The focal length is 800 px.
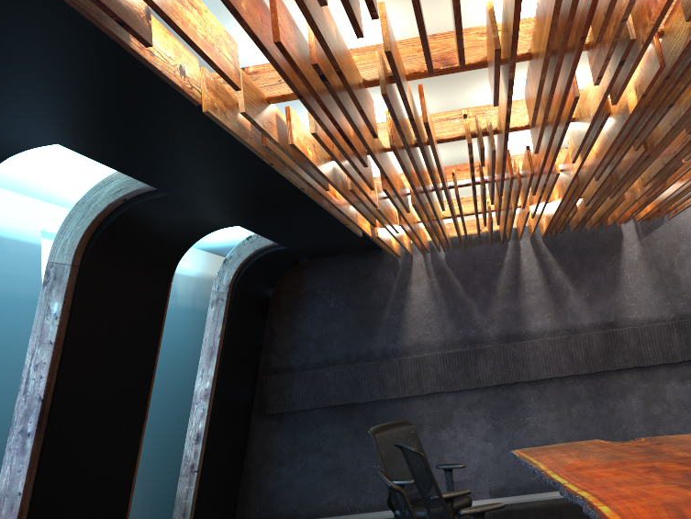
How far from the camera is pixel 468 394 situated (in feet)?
32.1

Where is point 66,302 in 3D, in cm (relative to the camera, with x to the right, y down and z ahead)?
(-183, 27, 545)

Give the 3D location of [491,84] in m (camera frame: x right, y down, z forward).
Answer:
(0.69, -0.82, 3.69)

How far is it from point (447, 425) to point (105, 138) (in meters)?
6.73

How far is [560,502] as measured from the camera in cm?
923

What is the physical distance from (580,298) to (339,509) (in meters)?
3.75

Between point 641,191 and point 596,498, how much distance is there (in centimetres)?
319

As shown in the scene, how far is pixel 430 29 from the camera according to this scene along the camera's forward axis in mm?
4448

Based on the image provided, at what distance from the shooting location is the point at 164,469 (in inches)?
376

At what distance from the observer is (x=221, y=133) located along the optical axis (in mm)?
4180

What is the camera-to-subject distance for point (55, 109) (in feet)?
11.6

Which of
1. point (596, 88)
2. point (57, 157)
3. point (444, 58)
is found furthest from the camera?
point (57, 157)

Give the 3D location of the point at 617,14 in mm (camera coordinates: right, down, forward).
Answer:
(1041, -931, 2952)

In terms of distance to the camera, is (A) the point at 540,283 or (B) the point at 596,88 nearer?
(B) the point at 596,88

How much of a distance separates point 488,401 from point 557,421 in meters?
0.80

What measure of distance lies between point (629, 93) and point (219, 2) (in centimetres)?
221

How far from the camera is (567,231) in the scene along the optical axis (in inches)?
383

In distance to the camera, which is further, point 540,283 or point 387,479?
point 540,283

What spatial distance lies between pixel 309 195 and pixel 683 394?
5976 mm

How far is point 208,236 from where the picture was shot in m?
10.5

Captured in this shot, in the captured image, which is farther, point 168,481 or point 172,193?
point 168,481

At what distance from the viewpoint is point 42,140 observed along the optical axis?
3934 millimetres

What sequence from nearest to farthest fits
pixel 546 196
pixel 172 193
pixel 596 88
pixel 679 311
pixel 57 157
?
pixel 596 88 → pixel 172 193 → pixel 57 157 → pixel 546 196 → pixel 679 311
